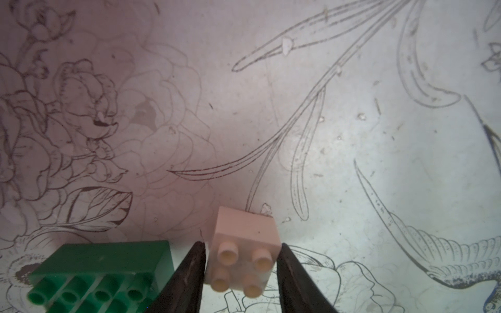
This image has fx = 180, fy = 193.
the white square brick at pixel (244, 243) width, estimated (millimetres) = 31
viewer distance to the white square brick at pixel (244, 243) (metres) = 0.081
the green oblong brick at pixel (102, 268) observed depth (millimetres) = 89
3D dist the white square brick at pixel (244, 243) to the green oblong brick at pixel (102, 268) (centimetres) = 7.3
